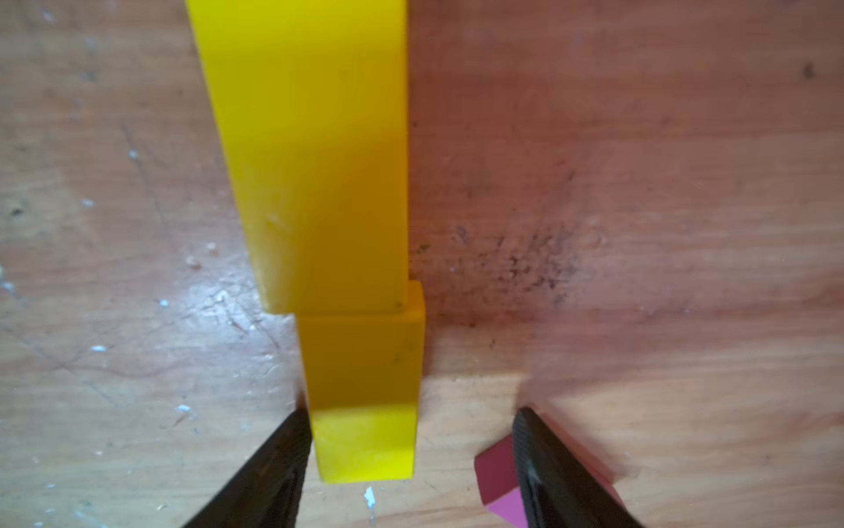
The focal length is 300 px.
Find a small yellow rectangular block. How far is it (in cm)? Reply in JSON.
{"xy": [361, 360], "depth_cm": 6.9}
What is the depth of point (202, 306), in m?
0.078
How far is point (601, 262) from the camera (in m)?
0.081
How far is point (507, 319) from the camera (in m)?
0.086
